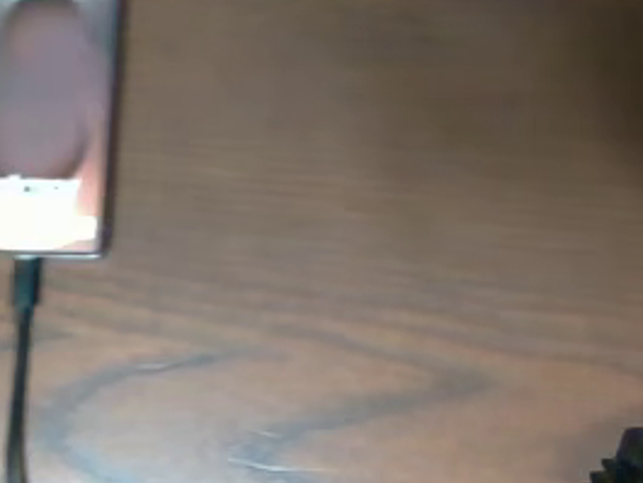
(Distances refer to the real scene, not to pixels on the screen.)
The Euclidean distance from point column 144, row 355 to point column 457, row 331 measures fourteen centimetres.
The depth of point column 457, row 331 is thirty-seven centimetres.
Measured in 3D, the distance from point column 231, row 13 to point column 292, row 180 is nine centimetres.
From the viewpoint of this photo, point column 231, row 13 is thirty-nine centimetres away.
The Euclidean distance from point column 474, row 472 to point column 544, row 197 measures thirteen centimetres.
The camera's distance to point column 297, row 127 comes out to thirty-eight centimetres.
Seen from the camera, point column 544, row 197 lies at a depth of thirty-eight centimetres.
